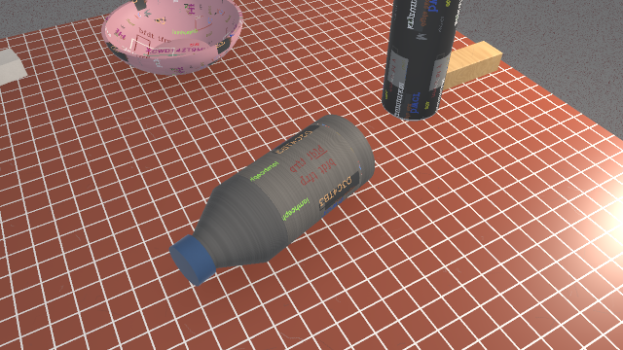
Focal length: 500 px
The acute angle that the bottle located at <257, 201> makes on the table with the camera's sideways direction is 46°.
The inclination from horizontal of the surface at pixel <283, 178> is 19°.
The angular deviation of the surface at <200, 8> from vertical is 34°.
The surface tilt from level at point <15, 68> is 90°.
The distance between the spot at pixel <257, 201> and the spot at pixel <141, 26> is 32 centimetres.
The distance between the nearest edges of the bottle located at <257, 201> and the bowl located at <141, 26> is 14 centimetres.
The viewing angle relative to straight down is 45°.
